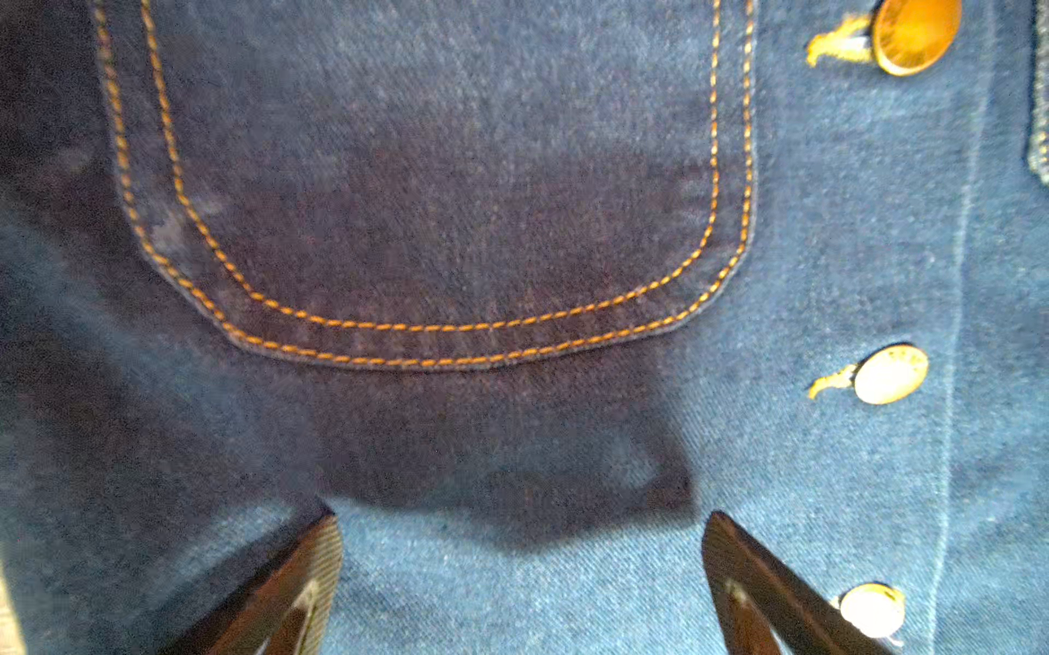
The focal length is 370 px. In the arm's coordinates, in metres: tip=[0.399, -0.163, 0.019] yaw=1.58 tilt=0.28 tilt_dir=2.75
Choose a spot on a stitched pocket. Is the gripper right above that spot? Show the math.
Stitched pocket: at (432, 197)
Where the gripper would land: (516, 528)
Offset right in the image ≈ -0.018 m
Offset up in the image ≈ 0.078 m
Image right, in the arm's axes = (cos(yaw), sin(yaw)) = (cos(1.58), sin(1.58)) = (-0.009, 1.000)
Image up, in the arm's axes = (-sin(yaw), cos(yaw)) = (-1.000, -0.009)
Move = offset right · image right + offset up · image up = -0.018 · (-0.009, 1.000) + 0.078 · (-1.000, -0.009) = (-0.078, -0.019) m
Goal = tip + move = (0.399, -0.163) + (-0.078, -0.019) = (0.321, -0.182) m
Length of the move = √((-0.078)² + (-0.019)²) = 0.080 m
Lined up (within 0.02 m)? 0.080 ≥ 0.02, so no
